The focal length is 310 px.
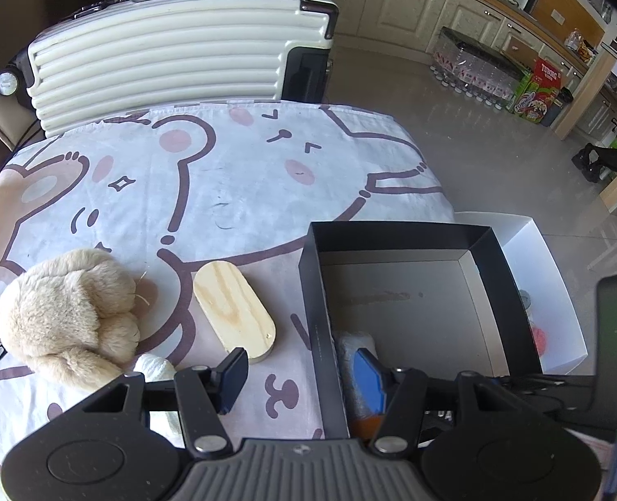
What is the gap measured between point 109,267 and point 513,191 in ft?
3.228

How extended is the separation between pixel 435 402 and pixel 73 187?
1.435 ft

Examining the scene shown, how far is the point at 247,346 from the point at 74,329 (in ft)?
0.453

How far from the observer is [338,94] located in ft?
2.788

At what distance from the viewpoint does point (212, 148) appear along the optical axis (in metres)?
0.372

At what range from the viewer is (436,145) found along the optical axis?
2.609 ft

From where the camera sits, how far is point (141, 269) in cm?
26.7

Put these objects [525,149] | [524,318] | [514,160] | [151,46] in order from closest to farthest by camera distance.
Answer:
[524,318] → [151,46] → [514,160] → [525,149]

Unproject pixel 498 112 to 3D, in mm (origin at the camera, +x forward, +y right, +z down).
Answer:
(1122, 877, -665)

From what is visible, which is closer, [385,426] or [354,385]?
[385,426]

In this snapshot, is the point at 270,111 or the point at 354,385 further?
the point at 270,111

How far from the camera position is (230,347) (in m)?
0.223

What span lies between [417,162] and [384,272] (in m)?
0.216

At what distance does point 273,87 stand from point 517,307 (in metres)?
0.440

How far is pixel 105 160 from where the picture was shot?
339mm

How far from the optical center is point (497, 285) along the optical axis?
274 mm

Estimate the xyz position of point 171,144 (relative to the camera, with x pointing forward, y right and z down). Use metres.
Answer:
(0.365, -0.180, -0.145)

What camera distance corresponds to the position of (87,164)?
1.090 ft

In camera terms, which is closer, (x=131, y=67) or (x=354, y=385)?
(x=354, y=385)

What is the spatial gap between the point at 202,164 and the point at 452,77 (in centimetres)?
121.3

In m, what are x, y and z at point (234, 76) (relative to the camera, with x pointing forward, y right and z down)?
(0.397, -0.107, -0.265)

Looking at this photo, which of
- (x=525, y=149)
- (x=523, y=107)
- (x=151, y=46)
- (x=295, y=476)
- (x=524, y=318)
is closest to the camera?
(x=295, y=476)

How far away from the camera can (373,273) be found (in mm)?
303
